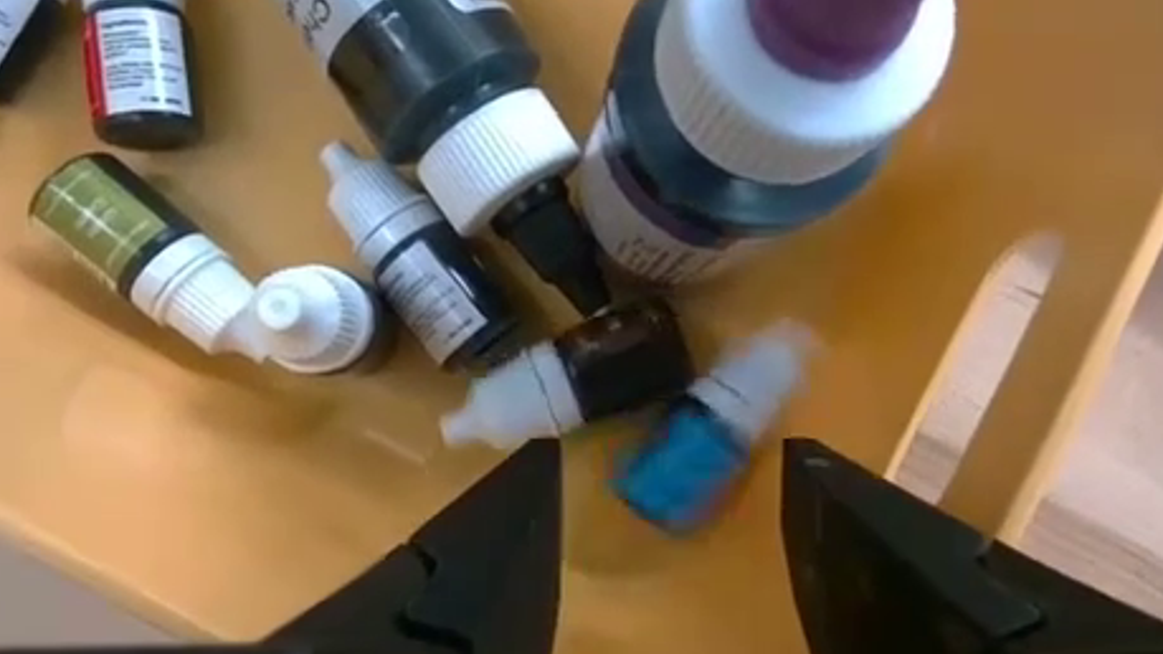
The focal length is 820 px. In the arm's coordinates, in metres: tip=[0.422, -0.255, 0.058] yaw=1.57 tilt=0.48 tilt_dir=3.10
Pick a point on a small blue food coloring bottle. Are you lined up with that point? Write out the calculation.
Small blue food coloring bottle: at (690, 452)
Going straight down, the gripper lands at: (652, 457)
Offset right in the image: about 0.007 m
Offset up in the image: about 0.001 m
Image right, in the arm's axes = (cos(yaw), sin(yaw)) = (cos(1.57), sin(1.57)) = (0.001, 1.000)
Image up, in the arm's axes = (-sin(yaw), cos(yaw)) = (-1.000, 0.001)
Move = offset right * image right + offset up * image up = 0.007 * (0.001, 1.000) + 0.001 * (-1.000, 0.001) = (-0.001, 0.007) m
Goal = tip + move = (0.422, -0.255) + (-0.001, 0.007) = (0.421, -0.248) m
Length of the move = sqrt((-0.001)^2 + 0.007^2) = 0.007 m
Lined up (within 0.02 m)? 0.007 < 0.02, so yes
